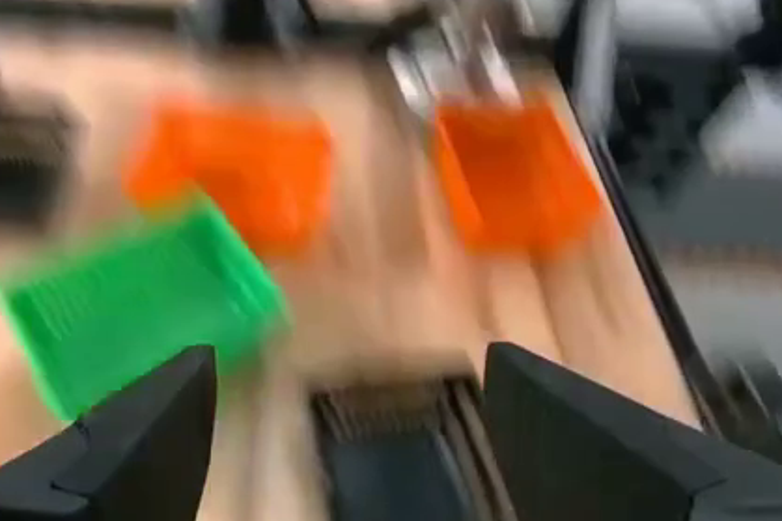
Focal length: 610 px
the green slotted plastic basket at pixel (142, 301) left-right relation to gripper = left
depth reading for the green slotted plastic basket at pixel (142, 301) (centimetres) = 46
